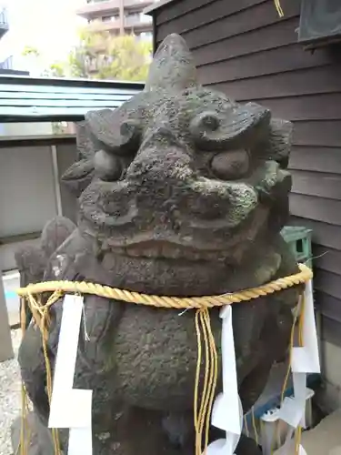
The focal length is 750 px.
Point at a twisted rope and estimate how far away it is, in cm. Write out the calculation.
Pixel: (170, 299)
Edges: (20, 294), (312, 275)
Apparent size = sqrt((312 - 20)**2 + (294 - 275)**2) = 293 px
Real size ~ 50.0 cm
Depth = focal length * real size / apparent size = 750 * 50.0 / 293 = 128.0 cm
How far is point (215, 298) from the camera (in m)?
1.262
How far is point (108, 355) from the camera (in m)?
1.292
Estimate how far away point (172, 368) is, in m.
1.265
